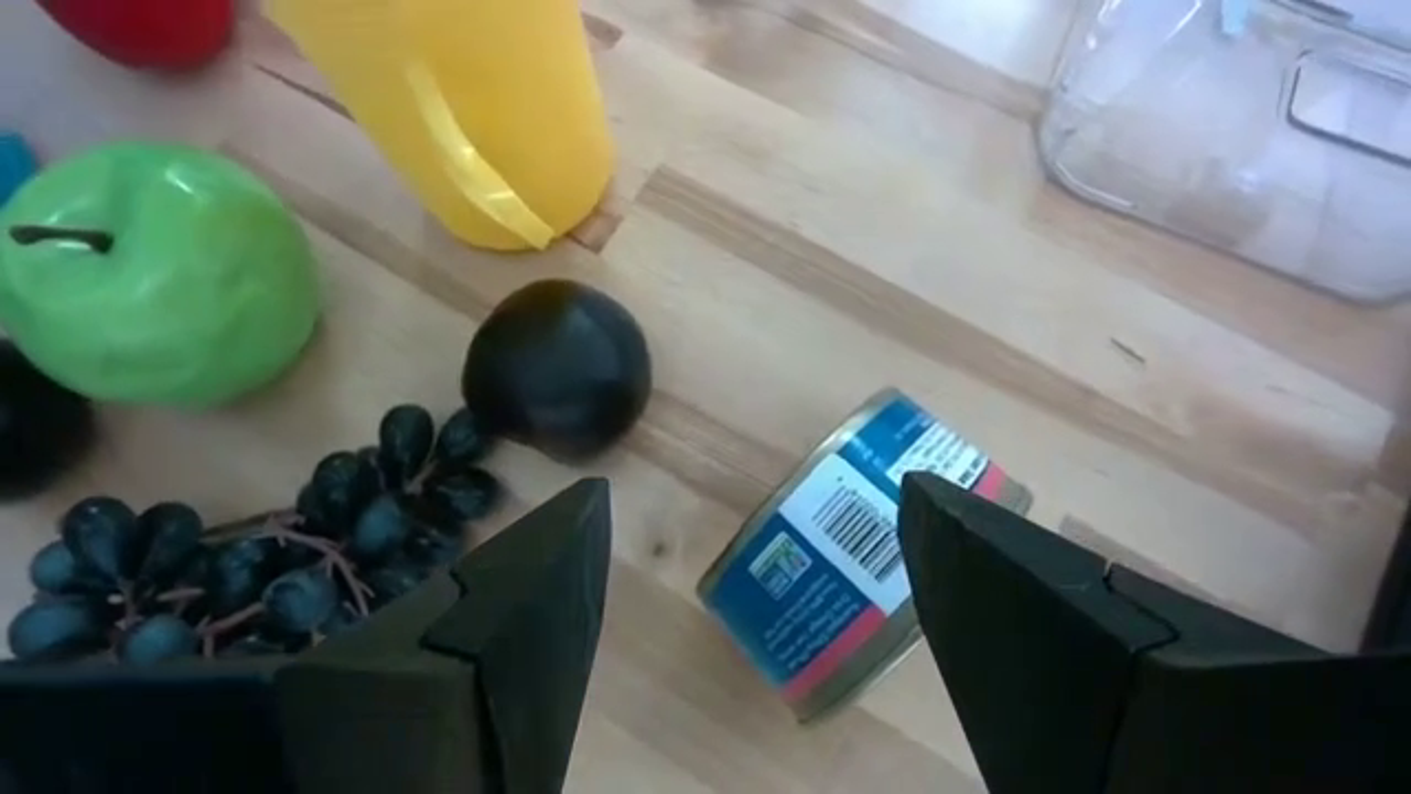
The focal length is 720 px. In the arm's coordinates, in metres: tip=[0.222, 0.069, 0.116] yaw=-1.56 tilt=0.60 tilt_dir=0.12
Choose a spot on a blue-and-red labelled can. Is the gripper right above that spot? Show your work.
Blue-and-red labelled can: at (805, 587)
Spot straight below the gripper: (766, 530)
Error right in the image ≈ 0.009 m
Error up in the image ≈ -0.013 m
Image right, in the arm's axes = (cos(yaw), sin(yaw)) = (cos(-1.56), sin(-1.56)) = (0.011, -1.000)
Image up, in the arm's axes = (-sin(yaw), cos(yaw)) = (1.000, 0.011)
Move = error right × image right + error up × image up = 0.009 × (0.011, -1.000) + (-0.013) × (1.000, 0.011) = (-0.013, -0.009) m
Goal = tip + move = (0.222, 0.069) + (-0.013, -0.009) = (0.209, 0.060) m
Distance to move = √((-0.013)² + (-0.009)²) = 0.016 m
Lined up (within 0.02 m)? 0.016 < 0.02, so yes
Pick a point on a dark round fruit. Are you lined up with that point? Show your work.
Dark round fruit: at (556, 376)
Spot straight below the gripper: (766, 530)
Error right in the image ≈ -0.058 m
Error up in the image ≈ 0.043 m
Image right, in the arm's axes = (cos(yaw), sin(yaw)) = (cos(-1.56), sin(-1.56)) = (0.011, -1.000)
Image up, in the arm's axes = (-sin(yaw), cos(yaw)) = (1.000, 0.011)
Move = error right × image right + error up × image up = -0.058 × (0.011, -1.000) + 0.043 × (1.000, 0.011) = (0.042, 0.058) m
Goal = tip + move = (0.222, 0.069) + (0.042, 0.058) = (0.264, 0.127) m
Distance to move = √(0.042² + 0.058²) = 0.072 m
Lined up (within 0.02 m)? 0.072 ≥ 0.02, so no
